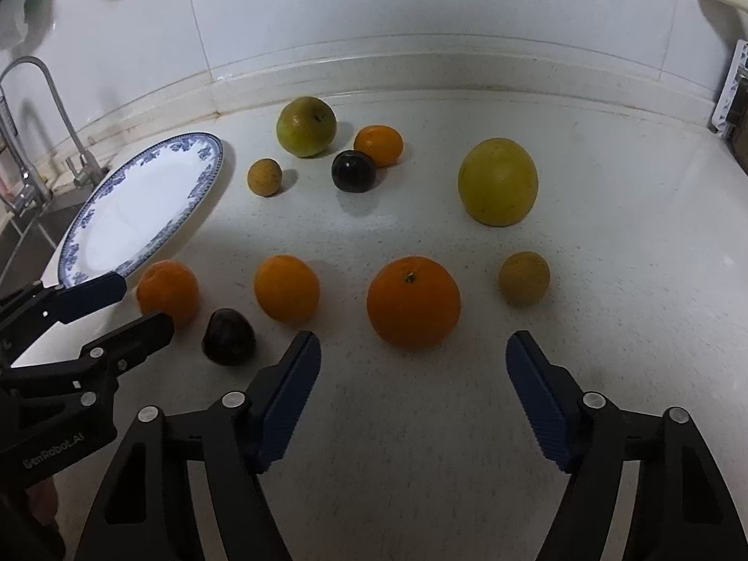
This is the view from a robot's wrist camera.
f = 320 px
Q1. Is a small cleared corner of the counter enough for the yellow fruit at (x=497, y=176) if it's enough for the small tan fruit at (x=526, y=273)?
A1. No

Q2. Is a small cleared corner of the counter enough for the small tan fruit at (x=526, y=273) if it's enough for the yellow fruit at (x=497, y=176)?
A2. Yes

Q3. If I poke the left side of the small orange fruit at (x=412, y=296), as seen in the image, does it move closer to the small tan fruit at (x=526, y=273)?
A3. Yes

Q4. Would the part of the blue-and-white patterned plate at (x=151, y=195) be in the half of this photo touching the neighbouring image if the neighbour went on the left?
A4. Yes

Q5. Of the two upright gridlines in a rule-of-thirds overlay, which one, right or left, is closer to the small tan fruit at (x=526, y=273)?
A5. Right

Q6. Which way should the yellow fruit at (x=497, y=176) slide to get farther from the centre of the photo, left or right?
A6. Right

